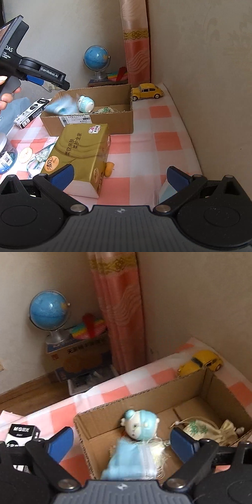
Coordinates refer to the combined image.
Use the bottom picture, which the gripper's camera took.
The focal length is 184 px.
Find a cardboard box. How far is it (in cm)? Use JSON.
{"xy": [232, 403], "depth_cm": 24.5}
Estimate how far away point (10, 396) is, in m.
1.186
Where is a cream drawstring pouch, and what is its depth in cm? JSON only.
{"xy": [210, 430], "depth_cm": 24.5}
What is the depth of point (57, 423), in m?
0.336
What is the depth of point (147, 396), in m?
0.277
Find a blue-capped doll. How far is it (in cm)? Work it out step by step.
Position in the image: (141, 424)
Endpoints: (121, 421), (157, 429)
Apparent size = √((157 − 121)² + (429 − 421)²) = 37 px
Physical size ≈ 5.7 cm
Distance from the camera = focal length × physical size / apparent size = 184 × 5.7 / 37 = 28.3 cm
